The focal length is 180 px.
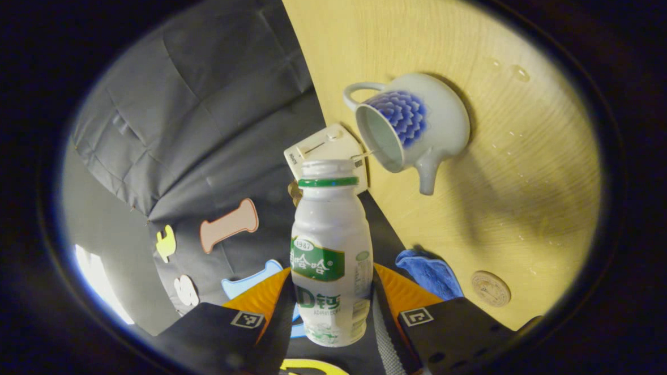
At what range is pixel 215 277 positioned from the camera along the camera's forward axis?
1.673ft

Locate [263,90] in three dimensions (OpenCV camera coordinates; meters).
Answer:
(-0.275, -0.431, 0.586)

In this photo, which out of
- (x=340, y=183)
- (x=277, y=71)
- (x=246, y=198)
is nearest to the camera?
(x=340, y=183)

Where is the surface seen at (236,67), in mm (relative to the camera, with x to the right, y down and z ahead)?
(-334, -473, 429)

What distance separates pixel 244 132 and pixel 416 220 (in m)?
0.753

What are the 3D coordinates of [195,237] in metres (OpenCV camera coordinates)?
(-0.604, 0.247, 0.604)

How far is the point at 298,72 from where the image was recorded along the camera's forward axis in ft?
1.839

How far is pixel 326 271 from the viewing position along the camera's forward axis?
93 mm

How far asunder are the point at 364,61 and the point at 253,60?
19.36 inches

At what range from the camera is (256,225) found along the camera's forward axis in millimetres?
595

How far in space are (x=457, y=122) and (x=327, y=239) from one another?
0.137m

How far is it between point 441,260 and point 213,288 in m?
0.769

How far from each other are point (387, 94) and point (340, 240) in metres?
0.130

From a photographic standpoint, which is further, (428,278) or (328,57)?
(428,278)

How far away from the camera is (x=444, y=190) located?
21.7cm

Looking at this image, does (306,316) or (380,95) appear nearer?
(306,316)

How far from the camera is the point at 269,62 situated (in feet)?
1.498

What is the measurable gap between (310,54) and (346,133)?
25.0 cm

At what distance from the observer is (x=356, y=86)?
0.616 feet

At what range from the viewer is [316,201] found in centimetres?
10.3

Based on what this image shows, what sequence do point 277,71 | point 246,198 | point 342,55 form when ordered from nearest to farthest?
1. point 342,55
2. point 277,71
3. point 246,198

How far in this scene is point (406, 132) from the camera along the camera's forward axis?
0.118 metres

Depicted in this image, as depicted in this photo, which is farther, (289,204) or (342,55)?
(289,204)
